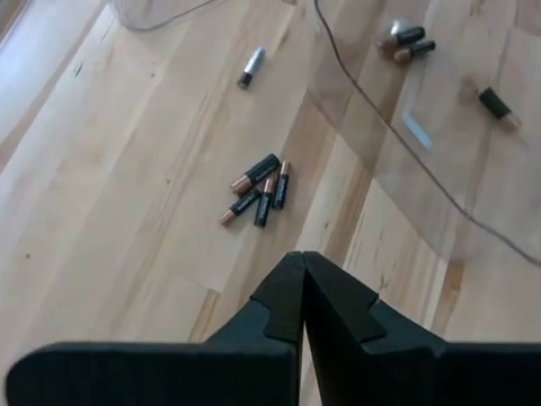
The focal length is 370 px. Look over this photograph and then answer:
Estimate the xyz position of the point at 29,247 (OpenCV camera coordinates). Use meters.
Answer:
(-0.209, 0.039, 0.316)

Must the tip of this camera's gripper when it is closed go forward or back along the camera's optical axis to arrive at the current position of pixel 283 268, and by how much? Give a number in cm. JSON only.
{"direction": "back", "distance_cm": 1.9}

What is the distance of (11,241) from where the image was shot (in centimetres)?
31.6

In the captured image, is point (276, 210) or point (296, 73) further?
point (296, 73)

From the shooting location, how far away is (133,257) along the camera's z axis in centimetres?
31.8

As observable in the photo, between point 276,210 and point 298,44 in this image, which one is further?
point 298,44

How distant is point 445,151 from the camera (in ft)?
1.161

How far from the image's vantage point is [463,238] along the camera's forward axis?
0.334 metres

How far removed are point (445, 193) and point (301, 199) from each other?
5.43 inches

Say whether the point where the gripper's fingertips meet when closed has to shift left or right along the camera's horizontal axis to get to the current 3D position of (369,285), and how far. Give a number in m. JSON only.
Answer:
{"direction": "right", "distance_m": 0.076}

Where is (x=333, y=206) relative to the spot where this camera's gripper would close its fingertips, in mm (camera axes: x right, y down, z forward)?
(47, -17, 226)

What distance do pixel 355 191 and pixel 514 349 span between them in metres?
0.311

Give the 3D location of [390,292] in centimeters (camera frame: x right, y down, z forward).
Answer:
(10.6, 7.9, 32.0)

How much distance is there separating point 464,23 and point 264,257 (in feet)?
1.092

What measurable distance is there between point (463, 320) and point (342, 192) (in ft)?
0.510

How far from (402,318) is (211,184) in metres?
0.284

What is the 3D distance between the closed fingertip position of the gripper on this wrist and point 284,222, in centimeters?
22.1

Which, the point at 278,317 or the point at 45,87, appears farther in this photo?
the point at 45,87

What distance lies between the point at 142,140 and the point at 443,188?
0.944 ft

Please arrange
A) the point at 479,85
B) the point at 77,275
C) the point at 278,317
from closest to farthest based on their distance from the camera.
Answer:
the point at 278,317 < the point at 77,275 < the point at 479,85

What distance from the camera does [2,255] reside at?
31.3cm

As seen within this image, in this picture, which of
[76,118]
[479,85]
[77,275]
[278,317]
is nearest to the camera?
[278,317]

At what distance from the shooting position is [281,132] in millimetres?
351

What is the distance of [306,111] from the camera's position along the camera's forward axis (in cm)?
35.7

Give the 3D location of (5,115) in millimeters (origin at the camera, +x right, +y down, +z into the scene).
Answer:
(-250, -82, 343)

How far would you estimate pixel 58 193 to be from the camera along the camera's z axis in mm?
328

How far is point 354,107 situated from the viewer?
36.1 centimetres
